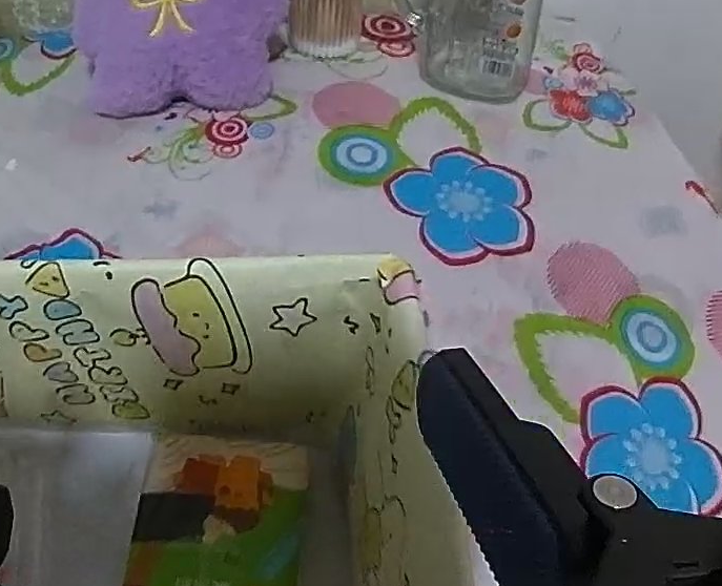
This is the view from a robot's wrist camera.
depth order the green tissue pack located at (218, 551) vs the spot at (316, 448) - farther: The spot at (316, 448).
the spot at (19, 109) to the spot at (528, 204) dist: 0.34 m.
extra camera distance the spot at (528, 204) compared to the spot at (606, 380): 0.07 m.
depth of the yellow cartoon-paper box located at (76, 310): 0.18 m.
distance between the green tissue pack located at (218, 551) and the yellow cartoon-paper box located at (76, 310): 0.09 m.
